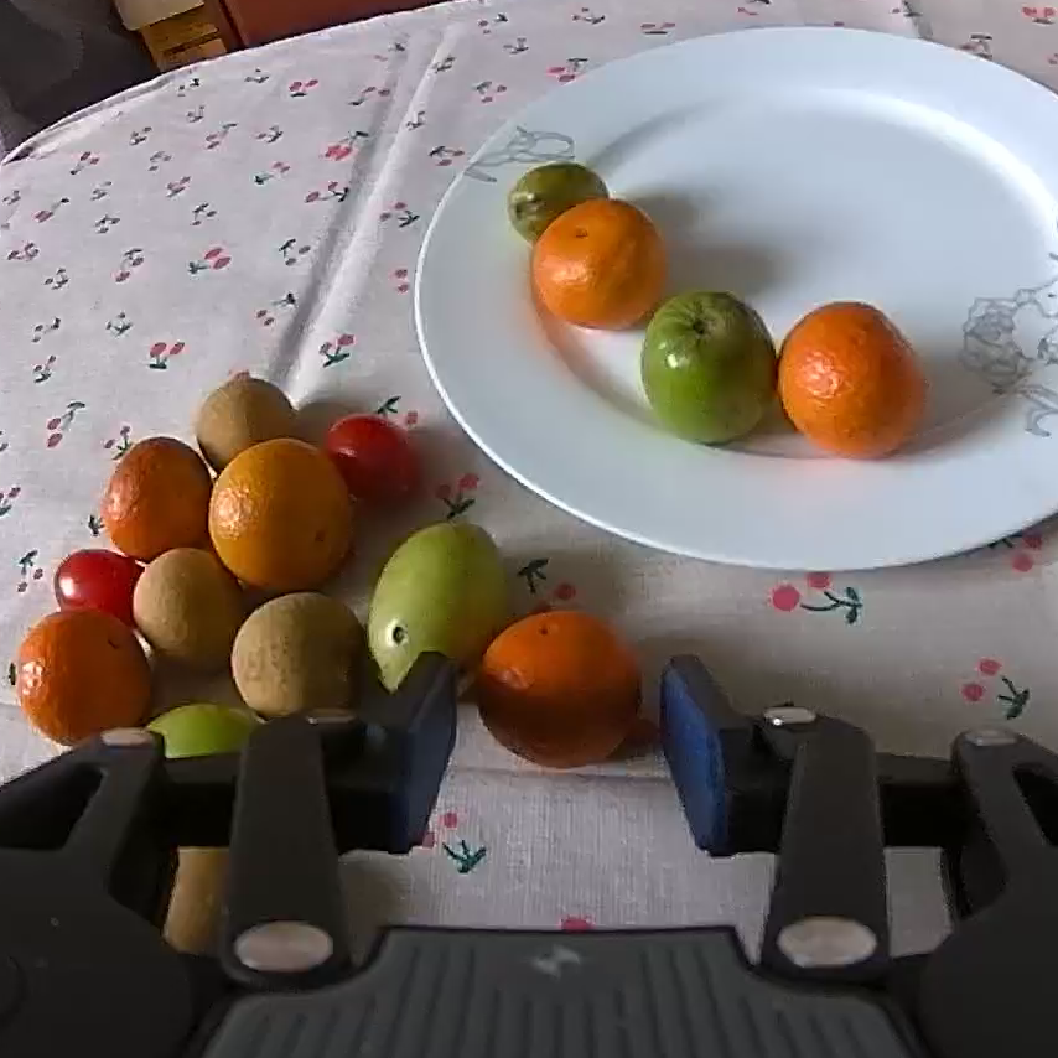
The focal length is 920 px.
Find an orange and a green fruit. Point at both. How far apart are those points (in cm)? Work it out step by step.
Orange: at (851, 378), depth ≈ 17.1 cm
Green fruit: at (439, 596), depth ≈ 17.1 cm
Difference in the image plane ≈ 8.9 cm
Depth difference = 17.1 − 17.1 = 0.0 cm
Distance = √(difference in the image plane² + depth difference²) = √(8.9² + 0.0²) = 8.9 cm
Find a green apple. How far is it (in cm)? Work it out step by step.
Location: (706, 349)
Edge pixels: (708, 291), (708, 442)
Apparent size = 442 − 291 = 151 px
Real size ≈ 3.1 cm
Depth = focal length × real size / apparent size = 920 × 3.1 / 151 = 18.9 cm
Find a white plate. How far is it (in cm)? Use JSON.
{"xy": [803, 171], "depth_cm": 25.2}
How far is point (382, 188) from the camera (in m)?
0.298
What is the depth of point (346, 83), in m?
0.355
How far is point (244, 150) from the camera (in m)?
0.343
